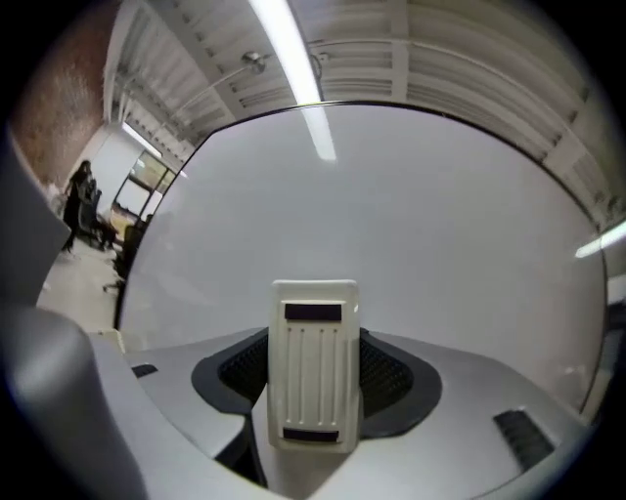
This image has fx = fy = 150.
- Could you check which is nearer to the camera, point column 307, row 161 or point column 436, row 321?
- Point column 436, row 321
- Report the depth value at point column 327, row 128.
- 18.5 cm
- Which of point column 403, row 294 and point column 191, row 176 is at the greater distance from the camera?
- Point column 191, row 176
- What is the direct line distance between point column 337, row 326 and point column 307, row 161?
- 17.8 cm
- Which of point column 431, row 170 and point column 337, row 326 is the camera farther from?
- Point column 431, row 170
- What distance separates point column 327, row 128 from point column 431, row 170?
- 15.9 cm
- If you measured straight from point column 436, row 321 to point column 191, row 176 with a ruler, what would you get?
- 48.4 cm
